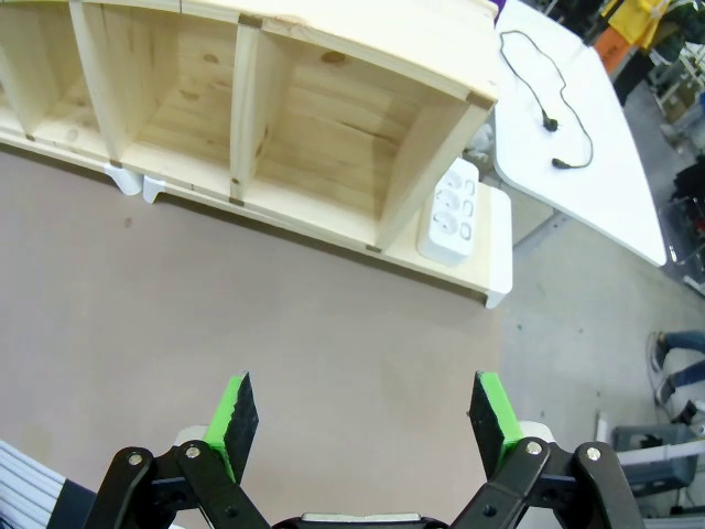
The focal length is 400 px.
- At which pixel can you see the white side table, and how far away, in centimeters?
- (600, 153), 95.8 centimetres
- how far away is the spot at (284, 355) from the camera in this shot
I need it in centimeters. Tell me briefly.
- Roughly 49.5 centimetres.
